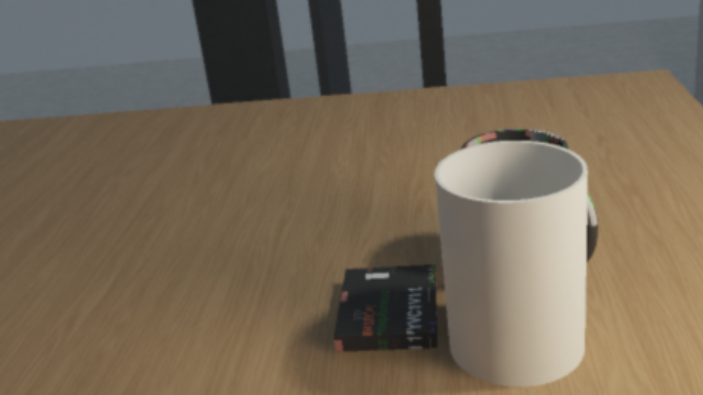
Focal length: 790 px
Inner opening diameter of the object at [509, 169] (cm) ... 9
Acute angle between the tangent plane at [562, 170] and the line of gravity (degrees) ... 0
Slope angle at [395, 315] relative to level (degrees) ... 0
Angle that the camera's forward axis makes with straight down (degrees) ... 65
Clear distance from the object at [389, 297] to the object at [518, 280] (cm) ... 1
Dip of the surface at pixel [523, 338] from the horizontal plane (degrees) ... 89
